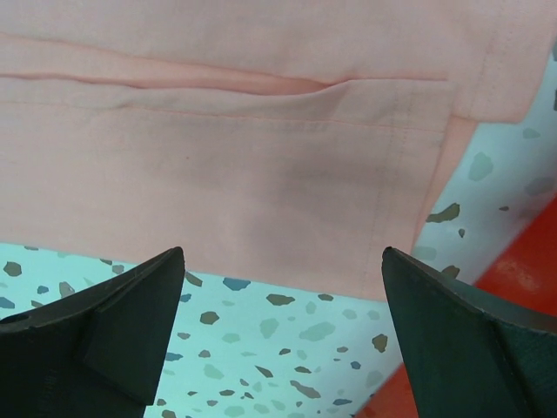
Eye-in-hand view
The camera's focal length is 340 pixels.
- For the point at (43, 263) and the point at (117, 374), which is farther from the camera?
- Between the point at (43, 263) and the point at (117, 374), the object deeper in the scene is the point at (43, 263).
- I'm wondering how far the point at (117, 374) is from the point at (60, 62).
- The point at (60, 62) and the point at (117, 374) are 6.2 inches apart.
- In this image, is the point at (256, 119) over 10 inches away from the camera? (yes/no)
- No.
